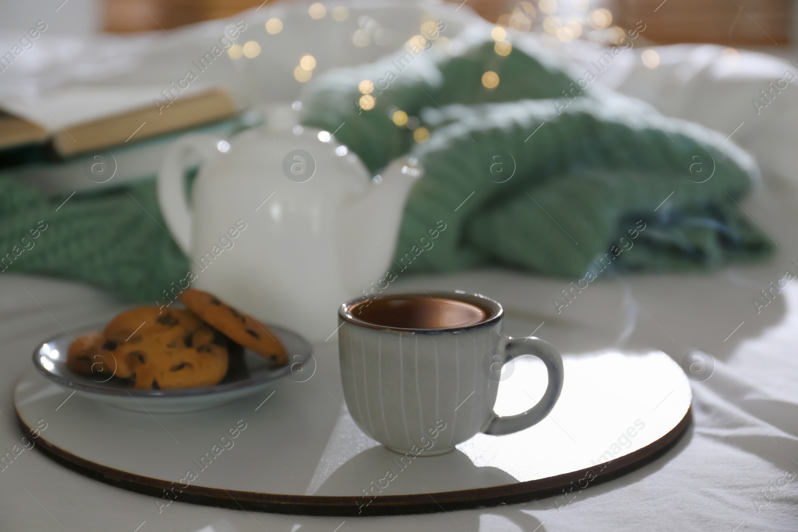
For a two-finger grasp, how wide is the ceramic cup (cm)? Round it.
Approximately 11 centimeters
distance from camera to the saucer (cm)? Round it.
Approximately 55 centimeters
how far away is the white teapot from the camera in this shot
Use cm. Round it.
Approximately 68 centimeters
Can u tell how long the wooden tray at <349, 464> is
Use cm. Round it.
Approximately 33 centimeters
